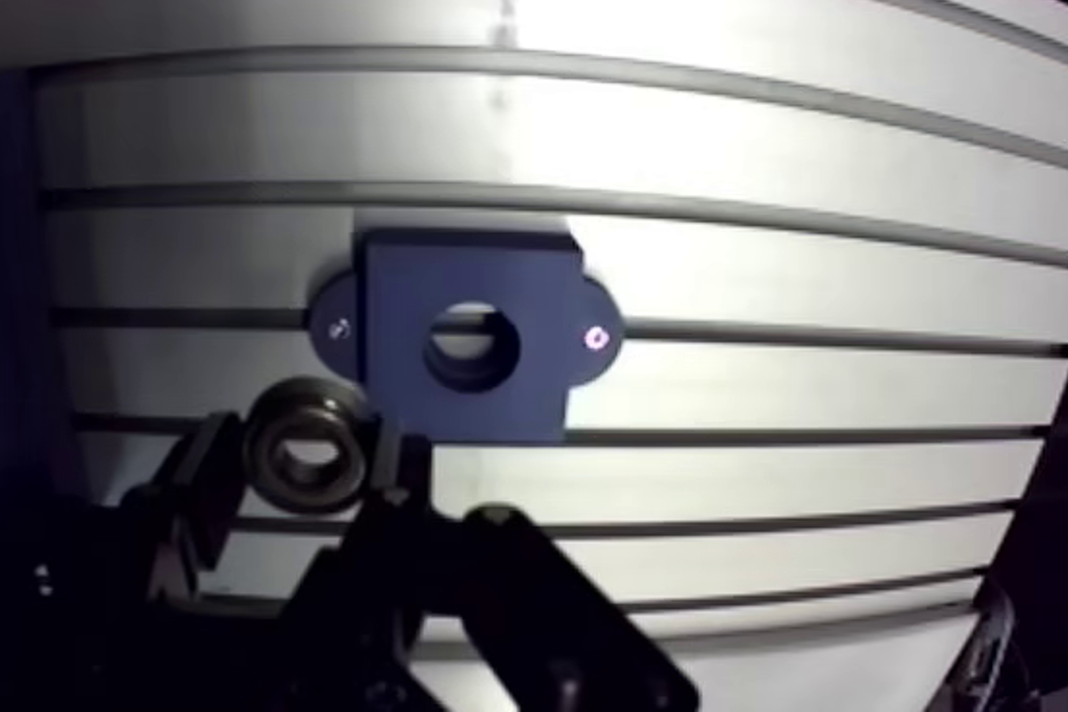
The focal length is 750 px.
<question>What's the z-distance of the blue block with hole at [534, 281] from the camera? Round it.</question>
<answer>approximately 25 cm</answer>
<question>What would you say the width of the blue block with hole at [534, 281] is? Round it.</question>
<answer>approximately 8 cm</answer>
